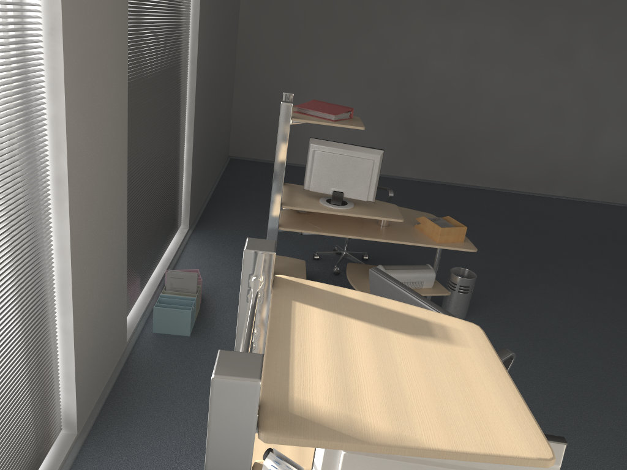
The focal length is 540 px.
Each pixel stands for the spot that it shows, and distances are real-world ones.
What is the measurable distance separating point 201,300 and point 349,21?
500cm

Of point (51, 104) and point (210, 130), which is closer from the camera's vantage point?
point (51, 104)

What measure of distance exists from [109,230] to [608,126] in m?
7.76

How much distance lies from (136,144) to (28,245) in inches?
57.1

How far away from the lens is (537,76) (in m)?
7.79

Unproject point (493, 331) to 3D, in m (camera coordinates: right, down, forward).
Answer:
(1.41, 0.75, 4.24)

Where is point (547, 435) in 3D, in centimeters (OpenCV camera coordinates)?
(50, 43, 115)

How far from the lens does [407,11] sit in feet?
24.4

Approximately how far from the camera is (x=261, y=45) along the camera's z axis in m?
7.57

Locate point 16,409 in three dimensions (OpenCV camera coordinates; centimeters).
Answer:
(-115, 67, 210)

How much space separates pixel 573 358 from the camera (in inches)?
158

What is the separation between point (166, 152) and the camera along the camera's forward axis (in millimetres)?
4193

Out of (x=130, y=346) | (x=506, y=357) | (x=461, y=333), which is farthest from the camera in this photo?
(x=130, y=346)

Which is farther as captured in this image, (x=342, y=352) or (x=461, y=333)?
(x=461, y=333)

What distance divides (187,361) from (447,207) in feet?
15.6

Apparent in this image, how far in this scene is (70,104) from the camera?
211cm

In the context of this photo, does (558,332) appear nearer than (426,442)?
No

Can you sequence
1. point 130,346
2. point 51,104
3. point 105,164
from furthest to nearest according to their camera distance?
point 130,346 → point 105,164 → point 51,104

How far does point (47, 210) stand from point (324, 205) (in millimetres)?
1943

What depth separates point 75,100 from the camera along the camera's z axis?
7.08 ft

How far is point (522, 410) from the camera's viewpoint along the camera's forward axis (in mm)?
952

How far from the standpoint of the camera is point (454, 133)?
807cm

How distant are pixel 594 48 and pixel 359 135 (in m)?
3.51
